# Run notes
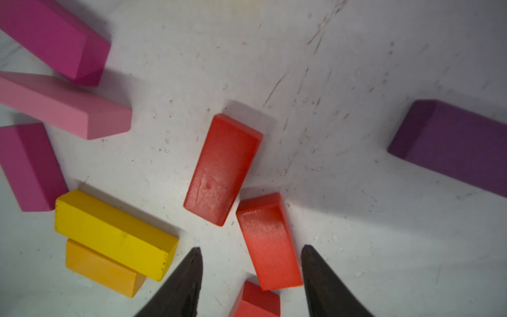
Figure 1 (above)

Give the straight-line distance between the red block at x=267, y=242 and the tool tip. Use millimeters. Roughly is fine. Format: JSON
{"answer_mm": 20}

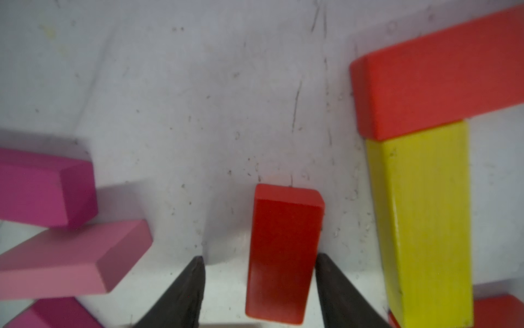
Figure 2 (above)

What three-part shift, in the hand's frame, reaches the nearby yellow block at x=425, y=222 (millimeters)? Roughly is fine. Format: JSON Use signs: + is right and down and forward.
{"right_mm": 66, "down_mm": -35, "forward_mm": -7}

